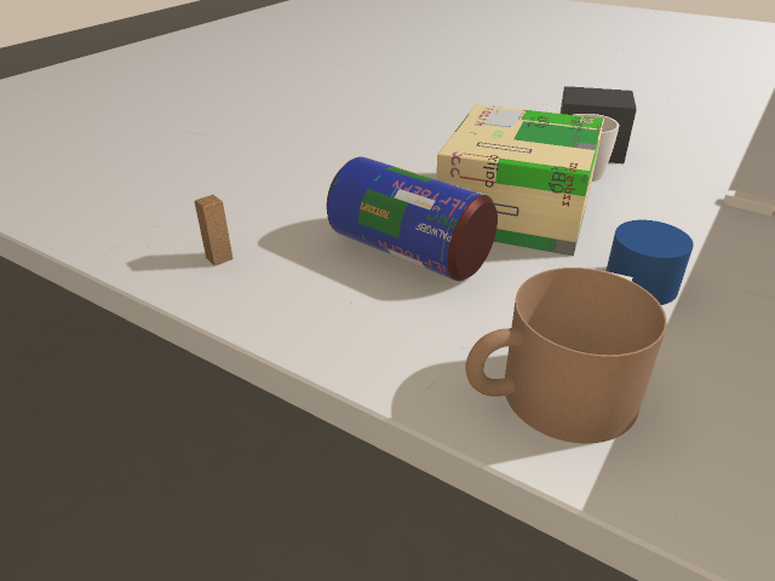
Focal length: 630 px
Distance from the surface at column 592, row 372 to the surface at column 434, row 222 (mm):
169
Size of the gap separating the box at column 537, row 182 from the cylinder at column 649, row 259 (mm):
30
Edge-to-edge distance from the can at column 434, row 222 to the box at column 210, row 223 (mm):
78
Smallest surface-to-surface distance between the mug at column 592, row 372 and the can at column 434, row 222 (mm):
77
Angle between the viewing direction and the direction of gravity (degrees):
54
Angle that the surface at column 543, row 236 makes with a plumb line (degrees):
0
